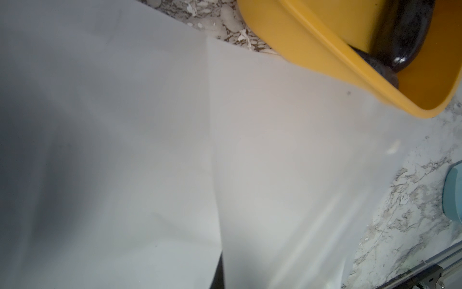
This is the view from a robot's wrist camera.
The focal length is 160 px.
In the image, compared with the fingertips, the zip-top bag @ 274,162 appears higher.
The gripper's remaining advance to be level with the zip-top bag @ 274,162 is 0.10 m.
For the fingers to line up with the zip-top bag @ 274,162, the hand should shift 0.05 m right.
